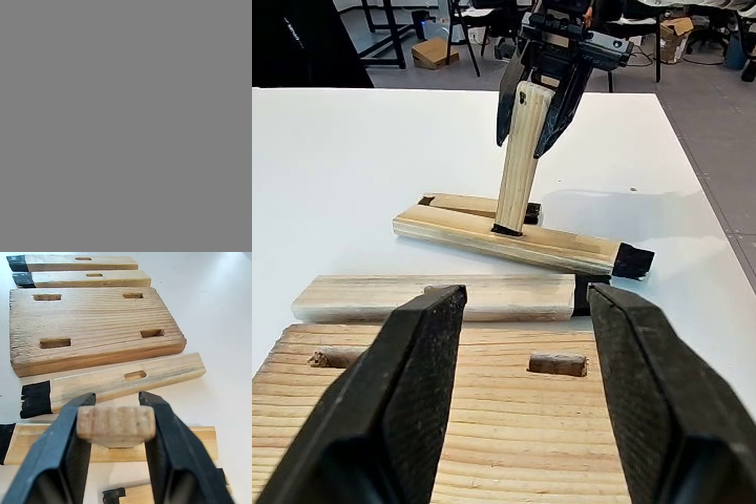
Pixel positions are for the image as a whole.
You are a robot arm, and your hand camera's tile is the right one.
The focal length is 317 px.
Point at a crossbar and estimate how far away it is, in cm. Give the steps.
Position in the image: (525, 157)
Edges: (502, 232), (537, 84)
Apparent size = √((537 - 502)² + (232 - 84)²) = 152 px
Actual size ≈ 11.7 cm
Depth = focal length × actual size / apparent size = 317 × 11.7 / 152 = 24.4 cm
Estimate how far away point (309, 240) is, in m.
0.315
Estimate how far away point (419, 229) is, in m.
0.300
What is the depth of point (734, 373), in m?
0.214
